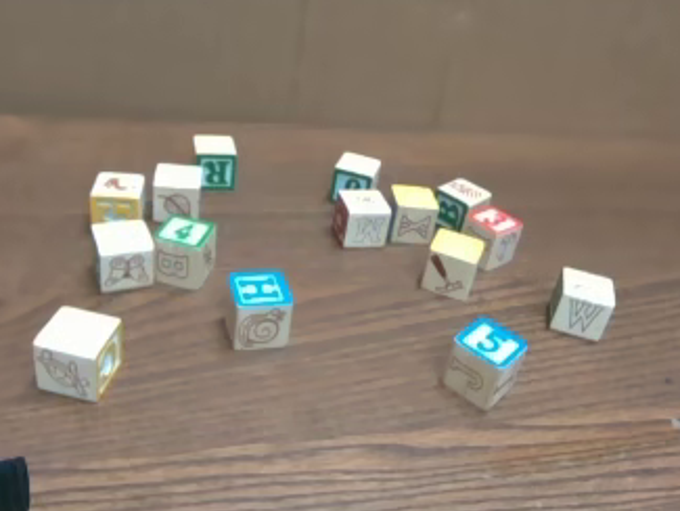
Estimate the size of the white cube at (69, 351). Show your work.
Actual size ≈ 4.3 cm
Edges: (33, 342), (121, 364)
Size in pixels = √((121 − 33)² + (364 − 342)²) = 91 px
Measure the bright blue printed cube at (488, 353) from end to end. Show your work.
Actual size ≈ 4.2 cm
Edges: (464, 396), (503, 327)
Size in pixels = √((503 − 464)² + (396 − 327)²) = 79 px
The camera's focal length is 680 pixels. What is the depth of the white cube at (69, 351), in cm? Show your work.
Depth = focal length × actual size ÷ size in pixels = 680 × 4.3 ÷ 91 = 32.1 cm
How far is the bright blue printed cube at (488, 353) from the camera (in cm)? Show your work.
Depth = focal length × actual size ÷ size in pixels = 680 × 4.2 ÷ 79 = 36.2 cm
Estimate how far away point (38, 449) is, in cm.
29.6
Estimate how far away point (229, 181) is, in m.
0.511
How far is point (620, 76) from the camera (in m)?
0.705
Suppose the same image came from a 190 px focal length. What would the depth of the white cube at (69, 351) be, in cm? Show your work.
Depth = focal length × actual size ÷ size in pixels = 190 × 4.3 ÷ 91 = 9.0 cm
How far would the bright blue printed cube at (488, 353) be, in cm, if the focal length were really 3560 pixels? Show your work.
Depth = focal length × actual size ÷ size in pixels = 3560 × 4.2 ÷ 79 = 189.3 cm
